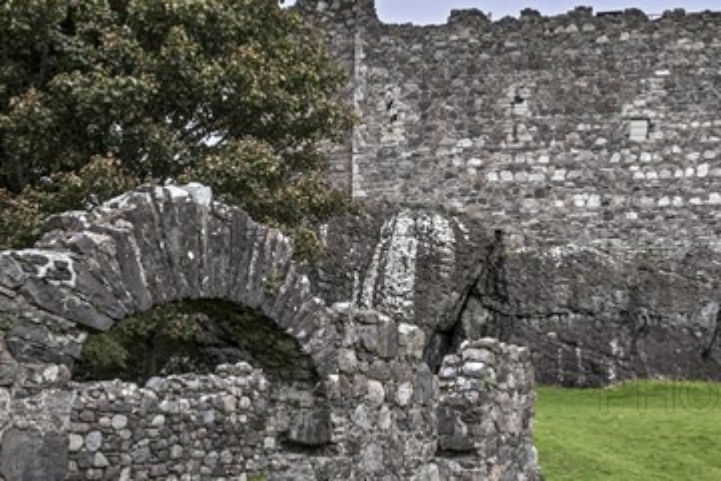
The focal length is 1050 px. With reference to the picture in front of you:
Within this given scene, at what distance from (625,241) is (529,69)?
18.3 ft

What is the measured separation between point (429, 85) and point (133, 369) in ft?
40.1

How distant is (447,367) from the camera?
44.1 ft

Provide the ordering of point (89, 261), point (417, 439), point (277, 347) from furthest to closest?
1. point (417, 439)
2. point (277, 347)
3. point (89, 261)

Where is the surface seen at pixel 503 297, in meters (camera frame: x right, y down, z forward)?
(3.83, 1.53, 27.94)

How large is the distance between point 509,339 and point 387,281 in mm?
3574

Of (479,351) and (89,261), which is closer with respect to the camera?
(89,261)

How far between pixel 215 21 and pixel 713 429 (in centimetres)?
1191

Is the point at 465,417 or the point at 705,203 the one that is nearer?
the point at 465,417

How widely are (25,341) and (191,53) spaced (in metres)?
10.7

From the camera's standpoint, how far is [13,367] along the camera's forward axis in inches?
287

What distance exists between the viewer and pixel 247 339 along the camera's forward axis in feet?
32.3

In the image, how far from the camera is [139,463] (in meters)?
15.5

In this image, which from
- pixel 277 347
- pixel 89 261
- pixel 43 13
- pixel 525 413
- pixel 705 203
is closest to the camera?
pixel 89 261

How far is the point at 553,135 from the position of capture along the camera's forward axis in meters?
29.6

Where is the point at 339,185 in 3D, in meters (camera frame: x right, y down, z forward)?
(-0.60, -1.59, 30.64)

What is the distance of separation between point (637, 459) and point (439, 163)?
13.9 m

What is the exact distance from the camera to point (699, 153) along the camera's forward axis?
95.1 ft

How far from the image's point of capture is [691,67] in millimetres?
29139

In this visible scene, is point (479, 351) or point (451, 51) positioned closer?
point (479, 351)

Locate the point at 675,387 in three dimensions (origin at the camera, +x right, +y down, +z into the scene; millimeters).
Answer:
(7823, 3646, 25698)

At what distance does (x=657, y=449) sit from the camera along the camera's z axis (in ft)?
60.9

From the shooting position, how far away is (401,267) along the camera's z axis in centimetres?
2732
